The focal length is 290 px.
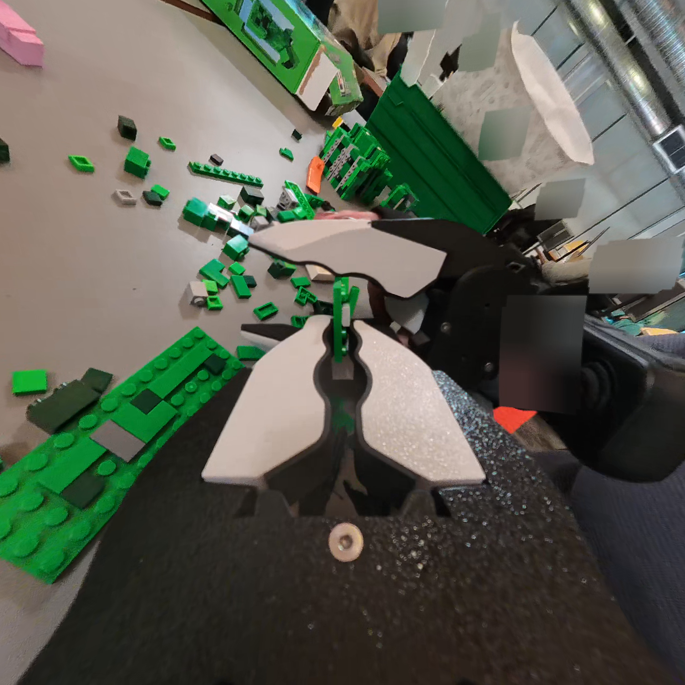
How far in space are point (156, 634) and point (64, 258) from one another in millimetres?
153

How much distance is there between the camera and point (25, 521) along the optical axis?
8.3 centimetres

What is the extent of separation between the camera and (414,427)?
0.075 metres

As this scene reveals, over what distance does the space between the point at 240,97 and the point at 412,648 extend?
1.495ft

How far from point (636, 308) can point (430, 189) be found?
2.265m

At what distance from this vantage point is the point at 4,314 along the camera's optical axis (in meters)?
0.106

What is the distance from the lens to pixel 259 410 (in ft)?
0.262

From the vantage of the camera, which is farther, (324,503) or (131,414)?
(324,503)

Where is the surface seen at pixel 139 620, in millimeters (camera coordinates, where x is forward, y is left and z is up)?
(41, 29, -40)

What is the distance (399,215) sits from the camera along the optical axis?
16.1cm

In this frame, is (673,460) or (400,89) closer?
(673,460)

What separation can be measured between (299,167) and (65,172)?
237 millimetres

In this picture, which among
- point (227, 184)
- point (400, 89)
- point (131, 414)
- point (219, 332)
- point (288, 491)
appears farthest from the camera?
point (400, 89)

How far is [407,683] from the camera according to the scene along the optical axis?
0.036 m

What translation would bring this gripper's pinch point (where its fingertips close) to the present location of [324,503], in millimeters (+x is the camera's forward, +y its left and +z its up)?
(2, 9, -91)

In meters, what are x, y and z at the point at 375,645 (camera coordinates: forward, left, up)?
(0.039, -0.005, -0.041)

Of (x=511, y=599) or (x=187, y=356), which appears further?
(x=187, y=356)

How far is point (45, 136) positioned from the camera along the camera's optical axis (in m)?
0.153

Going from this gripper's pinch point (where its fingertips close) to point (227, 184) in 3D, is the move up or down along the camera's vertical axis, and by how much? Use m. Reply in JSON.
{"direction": "up", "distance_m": 0.118}

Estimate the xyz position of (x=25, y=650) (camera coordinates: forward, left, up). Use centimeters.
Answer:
(7.5, 8.2, -8.0)

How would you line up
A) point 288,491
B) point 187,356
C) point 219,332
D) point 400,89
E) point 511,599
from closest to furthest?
point 511,599, point 288,491, point 187,356, point 219,332, point 400,89

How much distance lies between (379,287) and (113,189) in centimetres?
16.0

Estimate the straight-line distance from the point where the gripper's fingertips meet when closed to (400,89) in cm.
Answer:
48.7

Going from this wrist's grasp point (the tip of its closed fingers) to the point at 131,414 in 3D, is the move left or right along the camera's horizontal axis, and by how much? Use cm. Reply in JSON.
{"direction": "left", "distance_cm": 8.0}

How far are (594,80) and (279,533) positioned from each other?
743.5 centimetres

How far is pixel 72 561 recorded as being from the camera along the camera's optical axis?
0.284 ft

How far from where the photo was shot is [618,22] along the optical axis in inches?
155.39
